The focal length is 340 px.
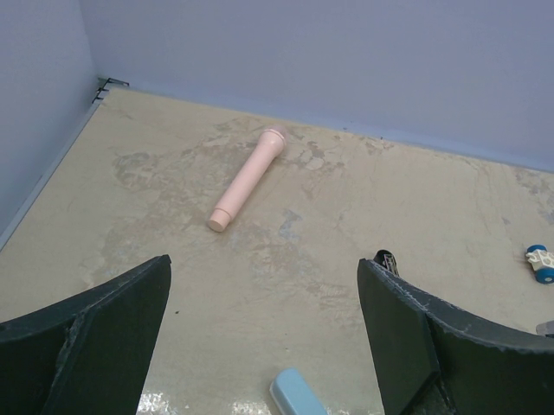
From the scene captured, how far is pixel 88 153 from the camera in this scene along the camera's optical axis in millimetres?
516

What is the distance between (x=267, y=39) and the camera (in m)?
0.593

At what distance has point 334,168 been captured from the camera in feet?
2.019

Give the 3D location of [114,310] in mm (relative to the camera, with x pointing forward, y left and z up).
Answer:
(97, 48, -29)

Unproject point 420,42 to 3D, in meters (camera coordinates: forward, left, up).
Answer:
(0.587, -0.242, 0.295)

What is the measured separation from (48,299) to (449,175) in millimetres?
690

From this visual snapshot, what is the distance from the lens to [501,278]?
53.1cm

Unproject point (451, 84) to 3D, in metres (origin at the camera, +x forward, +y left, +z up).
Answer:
(0.645, -0.326, 0.243)

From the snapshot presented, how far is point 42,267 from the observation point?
0.391 meters

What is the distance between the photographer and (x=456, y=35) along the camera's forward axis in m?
0.577

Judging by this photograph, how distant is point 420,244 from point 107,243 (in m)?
0.459

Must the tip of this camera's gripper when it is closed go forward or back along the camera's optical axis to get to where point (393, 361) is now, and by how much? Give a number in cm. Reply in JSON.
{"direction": "back", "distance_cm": 4.5}

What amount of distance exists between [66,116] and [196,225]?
0.317 meters

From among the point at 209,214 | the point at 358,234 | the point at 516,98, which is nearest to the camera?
the point at 209,214

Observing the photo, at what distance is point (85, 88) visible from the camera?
61.6 centimetres

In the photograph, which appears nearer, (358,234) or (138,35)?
(358,234)

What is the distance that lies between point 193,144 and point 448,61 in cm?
48.5

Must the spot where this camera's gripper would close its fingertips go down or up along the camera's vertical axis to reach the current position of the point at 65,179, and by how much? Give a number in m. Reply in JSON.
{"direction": "up", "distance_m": 0.069}

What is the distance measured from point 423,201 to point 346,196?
152 millimetres

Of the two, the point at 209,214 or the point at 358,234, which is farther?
the point at 358,234

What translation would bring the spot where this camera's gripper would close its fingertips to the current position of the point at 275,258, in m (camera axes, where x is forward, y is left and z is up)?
(0.318, 0.001, -0.043)

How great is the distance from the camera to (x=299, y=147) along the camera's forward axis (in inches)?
24.90

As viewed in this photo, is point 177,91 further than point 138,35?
Yes

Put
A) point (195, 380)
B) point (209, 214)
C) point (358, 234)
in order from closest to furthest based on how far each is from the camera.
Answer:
point (195, 380), point (209, 214), point (358, 234)

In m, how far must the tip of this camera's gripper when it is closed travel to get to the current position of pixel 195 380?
0.267

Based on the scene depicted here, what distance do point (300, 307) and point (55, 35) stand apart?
0.541 m

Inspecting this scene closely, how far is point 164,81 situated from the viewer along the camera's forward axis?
65.8 cm
